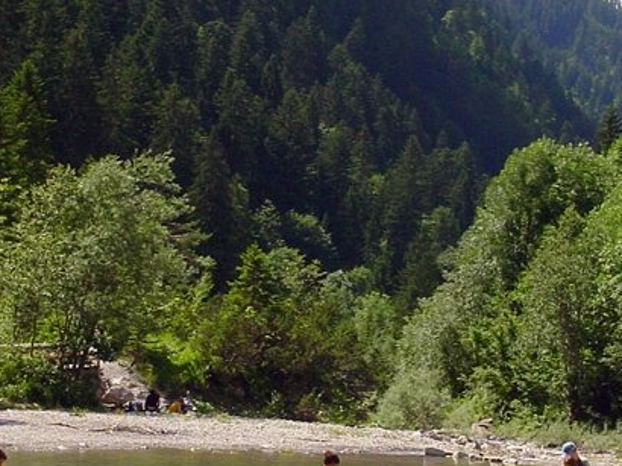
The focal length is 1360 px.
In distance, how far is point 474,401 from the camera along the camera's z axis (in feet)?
212

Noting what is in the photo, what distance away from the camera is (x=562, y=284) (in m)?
61.3

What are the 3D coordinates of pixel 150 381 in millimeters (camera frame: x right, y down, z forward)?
(-6474, 6009, 54401)

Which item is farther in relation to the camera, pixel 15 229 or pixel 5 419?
pixel 15 229

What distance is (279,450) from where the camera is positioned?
42302 mm

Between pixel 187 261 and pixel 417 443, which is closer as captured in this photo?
pixel 417 443

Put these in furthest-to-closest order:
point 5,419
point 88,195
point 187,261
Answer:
point 187,261
point 88,195
point 5,419

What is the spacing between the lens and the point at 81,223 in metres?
53.1

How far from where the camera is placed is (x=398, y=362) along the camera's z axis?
73223mm

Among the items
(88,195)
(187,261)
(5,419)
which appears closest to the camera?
(5,419)

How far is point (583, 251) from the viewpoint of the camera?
6408 centimetres

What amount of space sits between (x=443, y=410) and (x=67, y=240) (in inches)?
844

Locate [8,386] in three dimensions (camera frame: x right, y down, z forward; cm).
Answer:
(-1044, 527, 4625)

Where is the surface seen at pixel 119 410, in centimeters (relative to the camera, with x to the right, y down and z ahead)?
(-703, 649, 4914)

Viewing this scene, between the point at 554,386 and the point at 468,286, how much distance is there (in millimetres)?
13588

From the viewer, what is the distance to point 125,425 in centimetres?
4369

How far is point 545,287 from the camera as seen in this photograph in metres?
61.5

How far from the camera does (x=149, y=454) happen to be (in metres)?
38.0

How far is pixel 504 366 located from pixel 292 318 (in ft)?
37.2

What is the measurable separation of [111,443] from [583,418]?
27.2 metres

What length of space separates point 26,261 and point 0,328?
10.5 ft

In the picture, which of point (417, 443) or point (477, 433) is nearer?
point (417, 443)

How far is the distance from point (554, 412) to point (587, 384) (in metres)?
1.98
